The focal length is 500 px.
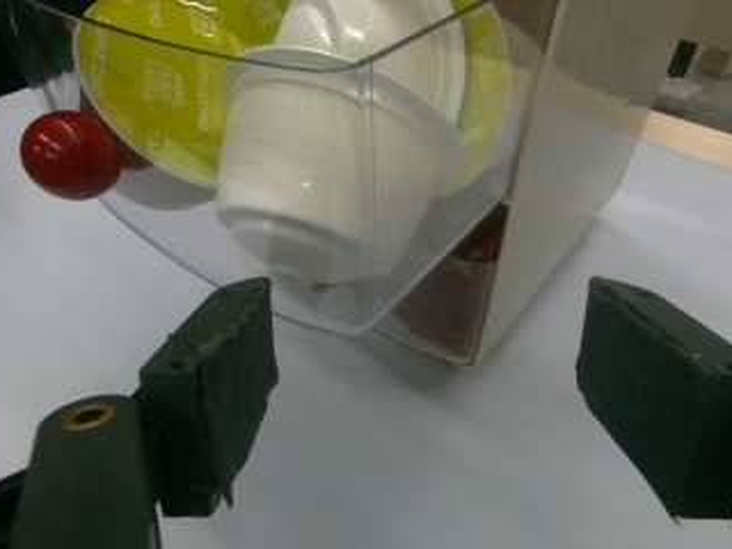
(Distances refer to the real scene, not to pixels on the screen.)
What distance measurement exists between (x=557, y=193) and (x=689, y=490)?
0.402 feet

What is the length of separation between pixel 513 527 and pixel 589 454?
0.044m

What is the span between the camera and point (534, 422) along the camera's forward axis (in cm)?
20.5

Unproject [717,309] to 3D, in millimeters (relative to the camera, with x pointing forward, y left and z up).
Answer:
(243, -177, -18)

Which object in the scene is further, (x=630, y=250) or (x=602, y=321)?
(x=630, y=250)

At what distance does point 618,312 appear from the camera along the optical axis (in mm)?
85

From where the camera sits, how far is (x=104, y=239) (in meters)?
0.291

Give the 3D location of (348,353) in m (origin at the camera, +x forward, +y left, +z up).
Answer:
(0.231, 0.008, -0.037)

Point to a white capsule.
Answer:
(339, 172)

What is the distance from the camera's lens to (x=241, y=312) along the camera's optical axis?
0.273 ft

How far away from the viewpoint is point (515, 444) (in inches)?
7.80

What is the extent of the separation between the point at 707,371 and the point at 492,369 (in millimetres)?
160

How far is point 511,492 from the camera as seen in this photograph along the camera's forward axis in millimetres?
185

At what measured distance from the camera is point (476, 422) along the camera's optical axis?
0.205 meters

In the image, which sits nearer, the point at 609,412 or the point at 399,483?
the point at 609,412

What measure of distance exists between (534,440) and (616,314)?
13.1 centimetres

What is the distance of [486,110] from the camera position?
11.8 centimetres

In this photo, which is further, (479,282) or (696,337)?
(479,282)
